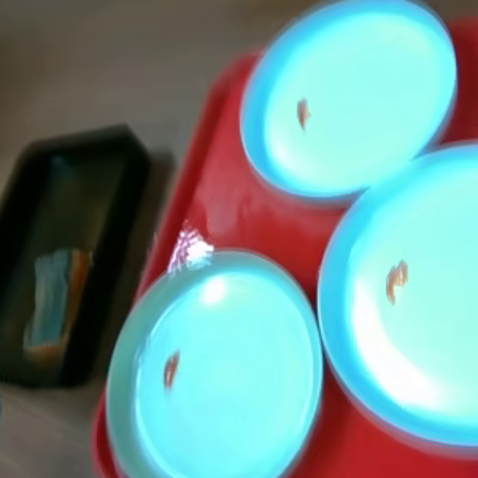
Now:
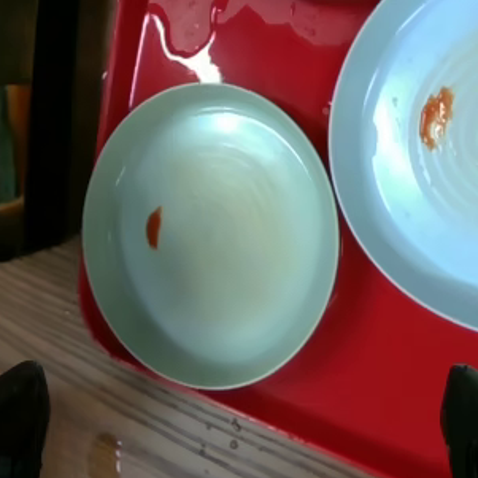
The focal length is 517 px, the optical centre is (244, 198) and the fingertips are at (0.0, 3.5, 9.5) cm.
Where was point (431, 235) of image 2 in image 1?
[391, 366]
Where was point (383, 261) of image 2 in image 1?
[355, 387]
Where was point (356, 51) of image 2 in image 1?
[340, 232]
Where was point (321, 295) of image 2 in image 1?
[305, 423]
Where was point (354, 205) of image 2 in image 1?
[335, 341]
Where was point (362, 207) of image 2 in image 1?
[341, 343]
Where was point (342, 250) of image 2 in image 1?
[323, 385]
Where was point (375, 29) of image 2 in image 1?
[354, 217]
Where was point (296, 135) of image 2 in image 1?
[295, 294]
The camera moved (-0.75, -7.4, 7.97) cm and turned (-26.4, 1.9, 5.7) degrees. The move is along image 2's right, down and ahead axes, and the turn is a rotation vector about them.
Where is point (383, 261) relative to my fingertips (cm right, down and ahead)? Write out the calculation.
Same point in image 1: (355, 387)
Lens distortion: small
Without the rotation = (355, 387) rotated by (26.4, -1.9, -5.7) degrees = (337, 130)
Disparity in y = 130 - 261 = -131 px
Pixels from centre = 130 - 198 = -68 px
Depth = (focal length * move down - pixels from centre * move ahead) / disparity = (517 * (-7.4) - (-68) * 7.97) / (-131) = (-3825.8 - (-541.96)) / (-131) = -3283.84 / (-131) = 25.1 cm
Right of the camera = (x - centre x) * depth / focal length = (383 - 244) * 25.1 / 517 = 6.7 cm
Down from the camera = (y - centre y) * depth / focal length = (261 - 198) * 25.1 / 517 = 3.1 cm
From the fingertips = (right, down, depth) - fingertips = (6.7, 3.1, 25.1) - (0.0, 3.5, 9.5) = (6.7, -0.4, 15.6) cm
If I closed now, would that point be between the fingertips? no
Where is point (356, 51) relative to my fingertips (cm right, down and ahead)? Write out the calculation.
Same point in image 1: (340, 232)
Lens distortion: small
Without the rotation = (340, 232) rotated by (26.4, -1.9, -5.7) degrees = (320, -27)
Disparity in y = -27 - 51 = -78 px
Pixels from centre = -27 - 198 = -225 px
Depth = (focal length * move down - pixels from centre * move ahead) / disparity = (517 * (-7.4) - (-225) * 7.97) / (-78) = (-3825.8 - (-1793.25)) / (-78) = -2032.55 / (-78) = 26.1 cm
Right of the camera = (x - centre x) * depth / focal length = (356 - 244) * 26.1 / 517 = 5.7 cm
Down from the camera = (y - centre y) * depth / focal length = (51 - 198) * 26.1 / 517 = -7.4 cm
From the fingertips = (right, down, depth) - fingertips = (5.7, -7.4, 26.1) - (0.0, 3.5, 9.5) = (5.7, -10.9, 16.6) cm
If I closed now, would that point be between the fingertips? no
